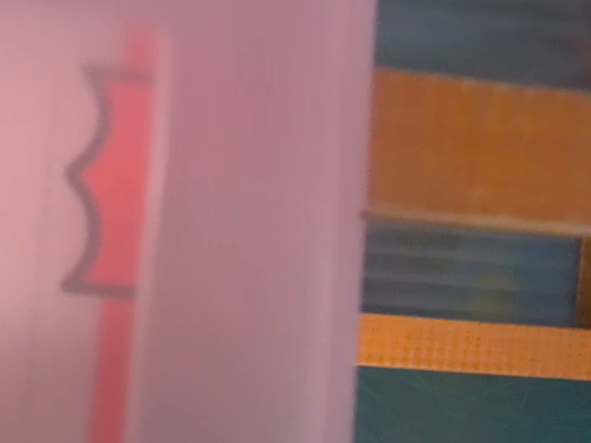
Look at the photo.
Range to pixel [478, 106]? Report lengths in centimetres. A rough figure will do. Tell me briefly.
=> From the lens, pixel [478, 106] is about 11cm away.
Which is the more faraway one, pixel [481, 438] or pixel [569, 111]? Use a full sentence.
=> Looking at pixel [481, 438] and pixel [569, 111], the one further back is pixel [481, 438].
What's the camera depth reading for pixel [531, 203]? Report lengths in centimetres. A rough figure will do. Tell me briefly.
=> Along the camera's viewing axis, pixel [531, 203] is 11cm out.
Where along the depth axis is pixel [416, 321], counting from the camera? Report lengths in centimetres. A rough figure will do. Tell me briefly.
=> Pixel [416, 321] lies at roughly 26cm from the camera.
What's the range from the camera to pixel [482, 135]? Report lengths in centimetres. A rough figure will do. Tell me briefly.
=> The depth at pixel [482, 135] is 11cm.
